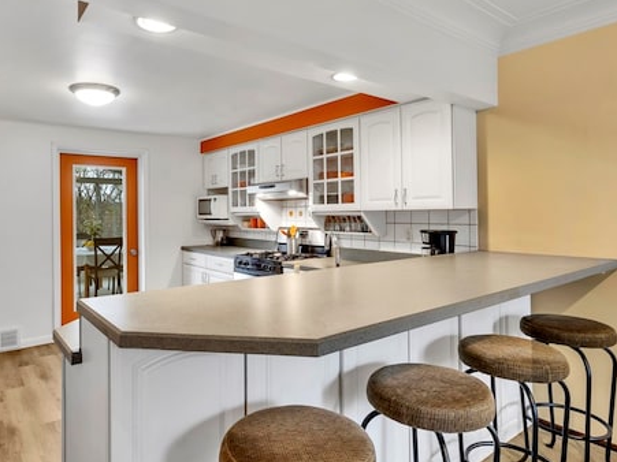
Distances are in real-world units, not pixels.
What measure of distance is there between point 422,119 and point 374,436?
2.04m

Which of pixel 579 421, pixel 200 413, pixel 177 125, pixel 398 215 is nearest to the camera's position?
pixel 200 413

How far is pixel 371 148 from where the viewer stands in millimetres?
3335

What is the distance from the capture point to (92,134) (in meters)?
4.34

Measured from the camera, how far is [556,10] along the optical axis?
7.90ft

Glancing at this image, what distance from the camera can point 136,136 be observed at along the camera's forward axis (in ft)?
15.3

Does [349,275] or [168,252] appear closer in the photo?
[349,275]

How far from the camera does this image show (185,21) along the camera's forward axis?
1.41m

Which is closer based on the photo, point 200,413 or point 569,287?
point 200,413

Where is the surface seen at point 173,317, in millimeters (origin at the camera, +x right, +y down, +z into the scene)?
(-392, 249, 1195)

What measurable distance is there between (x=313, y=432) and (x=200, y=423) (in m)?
0.39

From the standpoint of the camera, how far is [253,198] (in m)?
4.54

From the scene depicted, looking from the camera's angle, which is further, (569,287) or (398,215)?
(398,215)

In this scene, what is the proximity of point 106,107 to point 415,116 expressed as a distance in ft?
8.45

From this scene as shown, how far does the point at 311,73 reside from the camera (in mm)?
2253

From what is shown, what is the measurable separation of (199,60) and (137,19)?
0.96 meters

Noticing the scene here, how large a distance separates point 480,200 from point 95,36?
259cm

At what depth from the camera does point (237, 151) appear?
186 inches

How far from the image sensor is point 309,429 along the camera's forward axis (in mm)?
1187

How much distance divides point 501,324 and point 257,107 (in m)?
2.56

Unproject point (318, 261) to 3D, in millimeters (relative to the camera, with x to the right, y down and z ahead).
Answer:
(67, 255, 3631)

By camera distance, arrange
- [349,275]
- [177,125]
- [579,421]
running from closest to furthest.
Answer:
[349,275]
[579,421]
[177,125]

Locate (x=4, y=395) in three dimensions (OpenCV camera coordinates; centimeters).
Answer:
(-220, 119, 289)
